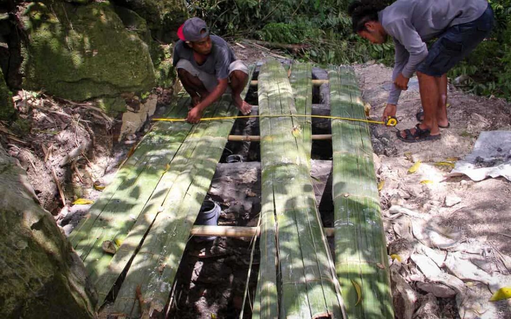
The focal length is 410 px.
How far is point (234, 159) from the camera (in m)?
3.927
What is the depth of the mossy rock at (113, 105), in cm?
379.9
